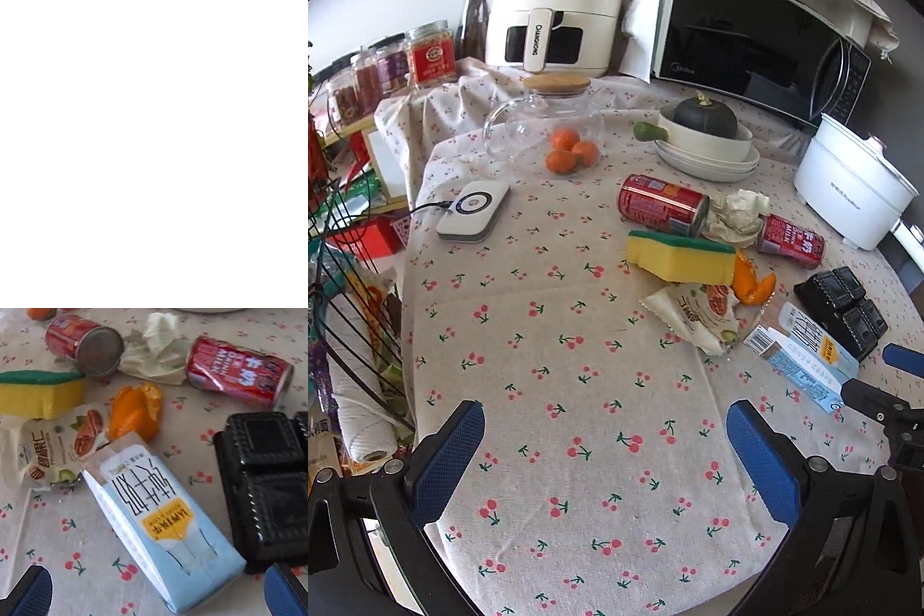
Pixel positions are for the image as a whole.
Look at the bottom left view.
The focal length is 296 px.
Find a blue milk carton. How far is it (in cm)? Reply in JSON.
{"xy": [163, 529], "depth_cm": 16.1}
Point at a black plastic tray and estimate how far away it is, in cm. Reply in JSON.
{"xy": [301, 487], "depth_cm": 16.7}
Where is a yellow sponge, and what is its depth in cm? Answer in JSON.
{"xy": [34, 393], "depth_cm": 20.2}
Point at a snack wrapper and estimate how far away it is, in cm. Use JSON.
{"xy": [51, 454], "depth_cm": 22.1}
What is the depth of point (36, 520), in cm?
21.2
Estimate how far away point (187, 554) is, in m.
0.154
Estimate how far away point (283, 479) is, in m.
0.171
